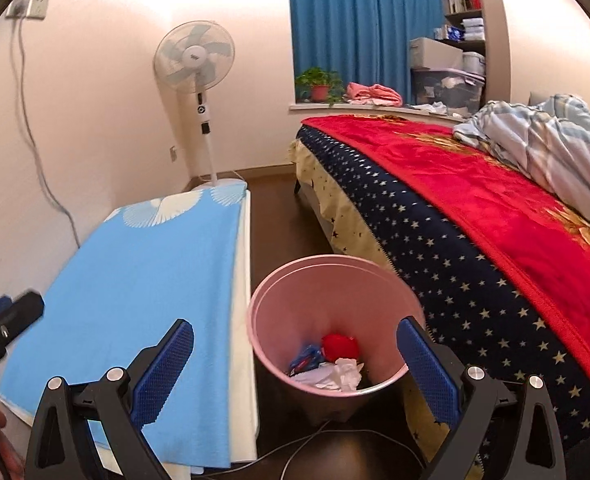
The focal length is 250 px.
Question: For the bed seen at (478, 212) and the pink waste bin seen at (327, 266), which is farther from the camera?
Answer: the pink waste bin

Question: How much deeper does the standing fan seen at (194, 57) sit in the image than the blue wrapper seen at (304, 358)?
Answer: approx. 48.0 cm

Question: In this picture, how far from the camera is the red ball seen at (339, 344)?
Answer: approx. 47.7 cm

Question: How far off is point (343, 457) from whoever took this picture?
Answer: approx. 36.2 cm

Question: Going by depth from the camera, is point (173, 180) the nearer one relative to point (457, 159)? (Y/N)
Answer: N

Question: Please determine whether point (229, 400) is closer to the camera than point (221, 99). (Y/N)
Answer: Y

Question: Work out how far point (188, 112) is from the camera's viewpoint.
Answer: approx. 142.7 cm

